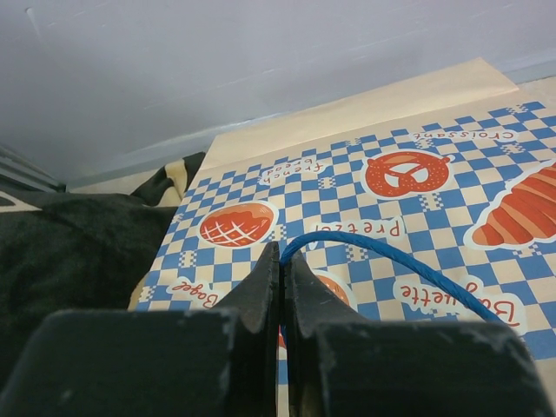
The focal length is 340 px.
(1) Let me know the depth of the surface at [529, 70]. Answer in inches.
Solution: 17.3 inches or so.
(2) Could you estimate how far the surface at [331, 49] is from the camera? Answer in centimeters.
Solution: 40.9 centimeters.
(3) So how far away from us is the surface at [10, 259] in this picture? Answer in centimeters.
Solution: Looks like 33.7 centimeters.
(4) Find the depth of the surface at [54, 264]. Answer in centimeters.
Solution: 34.9 centimeters from the camera.
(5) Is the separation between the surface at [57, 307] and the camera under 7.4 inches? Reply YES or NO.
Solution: NO.
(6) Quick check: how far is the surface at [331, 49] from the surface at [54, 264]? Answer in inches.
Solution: That's roughly 15.5 inches.
